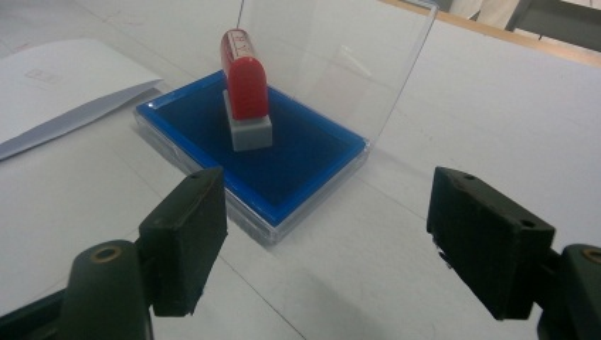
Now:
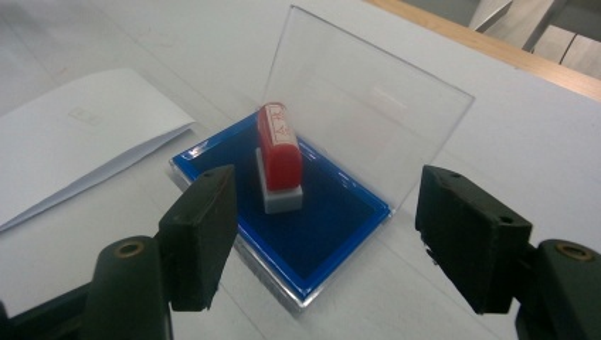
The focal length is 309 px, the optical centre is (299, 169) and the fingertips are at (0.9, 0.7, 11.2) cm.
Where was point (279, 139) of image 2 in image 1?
[241, 54]
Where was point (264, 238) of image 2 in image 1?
[233, 172]
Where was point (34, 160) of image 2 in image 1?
out of view
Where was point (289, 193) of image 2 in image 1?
[258, 124]
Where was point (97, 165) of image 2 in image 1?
[54, 117]
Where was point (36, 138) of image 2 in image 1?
out of view
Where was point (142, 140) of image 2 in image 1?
[104, 94]
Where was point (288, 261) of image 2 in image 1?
[258, 192]
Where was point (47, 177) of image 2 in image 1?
out of view
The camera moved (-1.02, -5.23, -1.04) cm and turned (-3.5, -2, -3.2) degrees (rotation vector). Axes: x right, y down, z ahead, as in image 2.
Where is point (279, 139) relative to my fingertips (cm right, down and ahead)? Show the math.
In image 1: (241, 54)
Lens distortion: small
Corrected for the turn = (241, 54) rotated by (3.5, 2, 3.2) degrees = (258, 30)
Parallax in y = 30 - 139 = -109 px
Pixels from centre = 30 - 169 = -139 px
Depth = (focal length × move down - pixels from centre × move ahead) / parallax = (309 × (-5.23) - (-139) × (-1.04)) / (-109) = (-1616.07 - 144.56) / (-109) = -1760.63 / (-109) = 16.2 cm
Right of the camera = (x - centre x) × depth / focal length = (279 - 299) × 16.2 / 309 = -1.0 cm
Down from the camera = (y - centre y) × depth / focal length = (139 - 169) × 16.2 / 309 = -1.6 cm
Offset = (right, down, depth) - fingertips = (-1.0, -1.6, 16.2) - (0.9, 0.7, 11.2) = (-1.9, -2.3, 5.0) cm
Between the fingers? no
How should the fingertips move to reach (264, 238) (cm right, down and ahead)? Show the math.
In image 1: (233, 172)
Lens distortion: small
Corrected for the turn = (233, 172) rotated by (3.5, 2, 3.2) degrees = (245, 150)
Parallax in y = 150 - 238 = -88 px
Pixels from centre = 150 - 169 = -19 px
Depth = (focal length × move down - pixels from centre × move ahead) / parallax = (309 × (-5.23) - (-19) × (-1.04)) / (-88) = (-1616.07 - 19.76) / (-88) = -1635.83 / (-88) = 18.6 cm
Right of the camera = (x - centre x) × depth / focal length = (264 - 299) × 18.6 / 309 = -2.1 cm
Down from the camera = (y - centre y) × depth / focal length = (238 - 169) × 18.6 / 309 = 4.2 cm
Offset = (right, down, depth) - fingertips = (-2.1, 4.2, 18.6) - (0.9, 0.7, 11.2) = (-3.0, 3.5, 7.4) cm
Between the fingers? no
